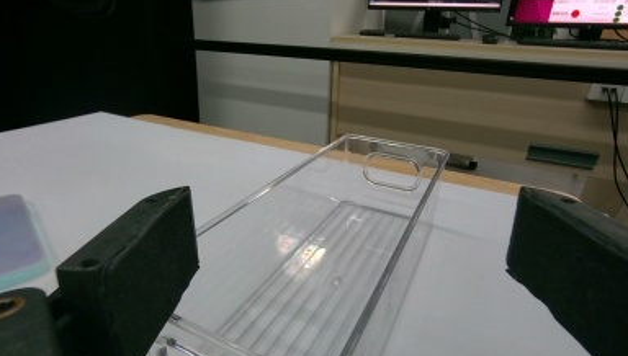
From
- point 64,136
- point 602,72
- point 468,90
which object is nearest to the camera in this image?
point 64,136

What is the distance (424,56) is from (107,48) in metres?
1.214

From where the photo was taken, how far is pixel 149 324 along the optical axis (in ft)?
0.240

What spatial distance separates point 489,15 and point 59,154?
1906 millimetres

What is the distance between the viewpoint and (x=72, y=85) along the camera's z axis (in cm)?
135.4

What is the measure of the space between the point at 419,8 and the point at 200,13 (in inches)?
41.03

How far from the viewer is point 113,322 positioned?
0.062 meters

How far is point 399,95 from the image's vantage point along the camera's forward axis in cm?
144.9

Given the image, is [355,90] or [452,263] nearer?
[452,263]

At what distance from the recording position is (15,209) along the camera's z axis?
1.112 feet

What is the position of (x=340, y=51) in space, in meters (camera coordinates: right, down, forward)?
(0.090, -0.419, 1.173)

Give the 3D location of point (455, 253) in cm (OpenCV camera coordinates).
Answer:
(11.8, 6.3, 29.2)

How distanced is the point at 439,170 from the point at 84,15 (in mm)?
1560

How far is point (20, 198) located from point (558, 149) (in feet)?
4.845

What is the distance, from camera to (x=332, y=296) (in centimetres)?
24.2

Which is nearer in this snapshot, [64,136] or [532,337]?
[532,337]

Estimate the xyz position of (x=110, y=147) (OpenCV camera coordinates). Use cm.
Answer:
(-29.1, -4.3, 51.1)

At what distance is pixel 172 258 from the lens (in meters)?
0.083

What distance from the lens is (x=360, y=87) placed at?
1518mm

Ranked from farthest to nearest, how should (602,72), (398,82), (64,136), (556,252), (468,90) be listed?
1. (398,82)
2. (468,90)
3. (602,72)
4. (64,136)
5. (556,252)

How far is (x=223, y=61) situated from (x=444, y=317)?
175.4 cm

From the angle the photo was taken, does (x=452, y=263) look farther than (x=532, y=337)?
Yes

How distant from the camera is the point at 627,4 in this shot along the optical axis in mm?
1263
